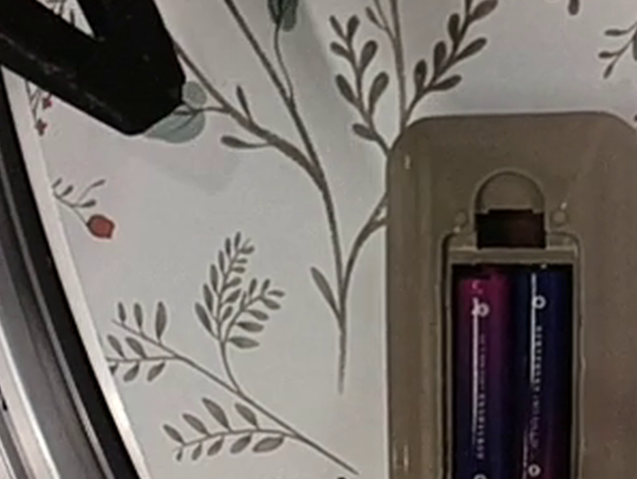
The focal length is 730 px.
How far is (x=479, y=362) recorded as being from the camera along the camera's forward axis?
125mm

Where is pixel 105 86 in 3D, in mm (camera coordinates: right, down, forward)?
(-35, -24, 114)

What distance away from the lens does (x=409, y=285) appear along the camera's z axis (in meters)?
0.13

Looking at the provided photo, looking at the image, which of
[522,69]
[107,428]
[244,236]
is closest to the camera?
[522,69]

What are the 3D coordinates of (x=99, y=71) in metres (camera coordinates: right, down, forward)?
(-0.036, -0.026, 0.113)

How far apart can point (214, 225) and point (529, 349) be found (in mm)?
78

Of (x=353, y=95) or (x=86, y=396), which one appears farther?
(x=86, y=396)

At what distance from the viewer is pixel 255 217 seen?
163 mm

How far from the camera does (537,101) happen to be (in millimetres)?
141

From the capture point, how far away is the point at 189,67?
0.17 metres

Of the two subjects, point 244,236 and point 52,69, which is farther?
point 244,236

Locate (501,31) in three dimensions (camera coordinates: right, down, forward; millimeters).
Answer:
(37, -43, 144)

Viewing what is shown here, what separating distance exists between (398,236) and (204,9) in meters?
0.08

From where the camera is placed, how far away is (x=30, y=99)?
0.19 meters

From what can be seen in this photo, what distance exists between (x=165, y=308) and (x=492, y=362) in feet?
0.27

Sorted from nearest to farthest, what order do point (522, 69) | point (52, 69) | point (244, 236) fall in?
point (52, 69) → point (522, 69) → point (244, 236)

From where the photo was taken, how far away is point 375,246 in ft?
0.50

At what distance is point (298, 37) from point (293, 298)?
58mm

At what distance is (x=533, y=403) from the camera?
122 millimetres

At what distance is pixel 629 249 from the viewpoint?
0.12 m

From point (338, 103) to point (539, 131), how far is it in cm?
4.9

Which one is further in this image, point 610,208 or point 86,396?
point 86,396
